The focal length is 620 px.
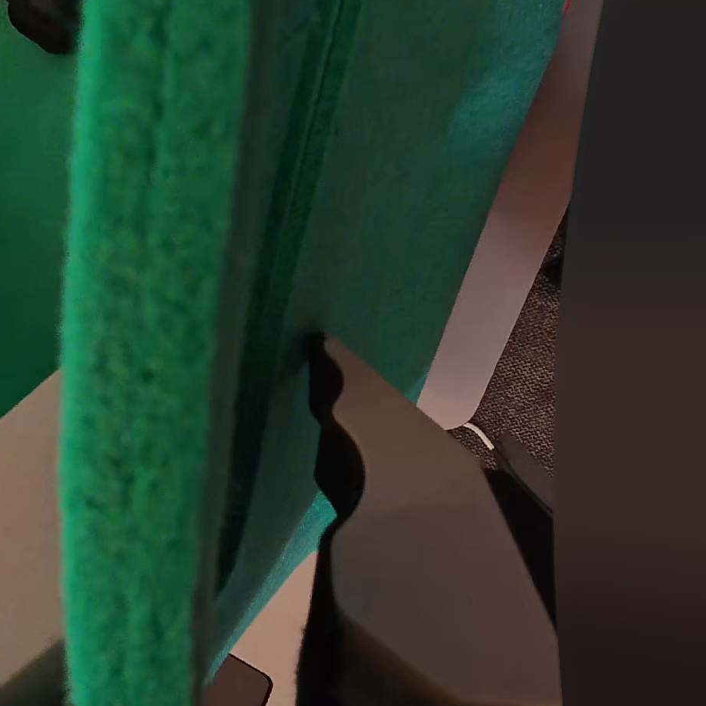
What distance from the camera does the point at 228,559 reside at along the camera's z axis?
0.127 metres

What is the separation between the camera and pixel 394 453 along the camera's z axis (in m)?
0.099

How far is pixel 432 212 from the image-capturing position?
0.217 m

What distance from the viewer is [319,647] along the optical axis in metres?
0.077

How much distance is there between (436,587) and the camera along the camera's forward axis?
7.7 cm

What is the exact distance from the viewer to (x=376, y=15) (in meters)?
0.127

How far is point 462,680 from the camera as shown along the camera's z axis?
0.216ft
